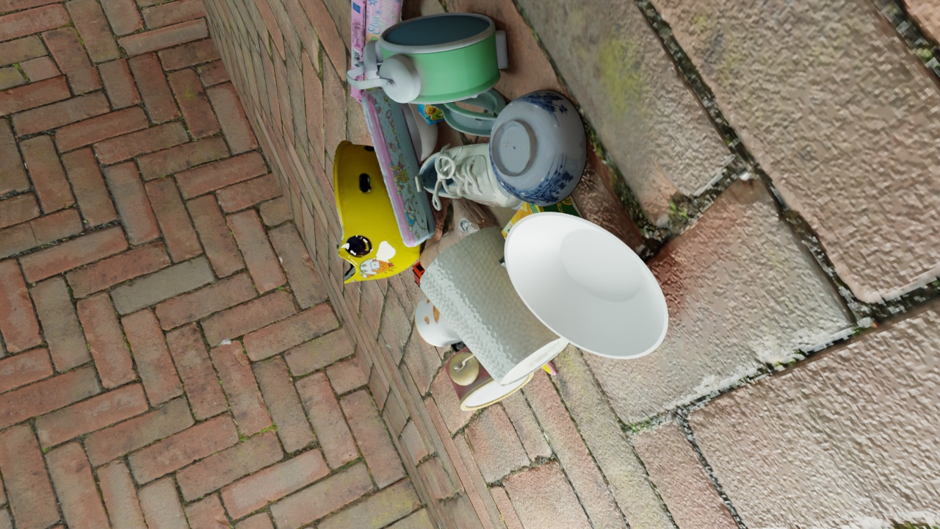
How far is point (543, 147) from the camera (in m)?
0.62
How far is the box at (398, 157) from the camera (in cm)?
94.1
